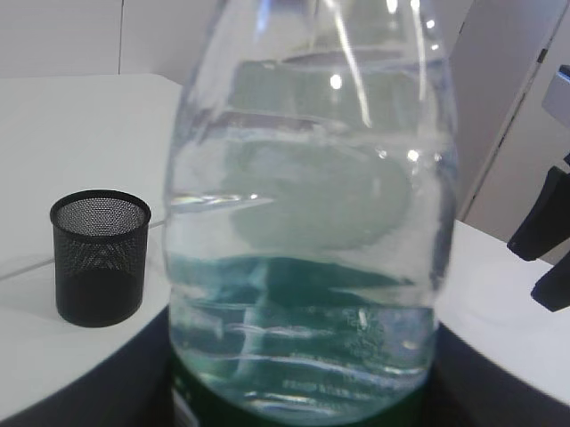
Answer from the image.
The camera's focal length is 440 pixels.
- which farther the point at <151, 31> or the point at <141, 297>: the point at <151, 31>
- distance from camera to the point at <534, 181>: 155.7 centimeters
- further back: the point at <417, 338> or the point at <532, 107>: the point at <532, 107>
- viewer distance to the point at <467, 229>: 75.9 centimeters
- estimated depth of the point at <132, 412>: 6.4 centimeters
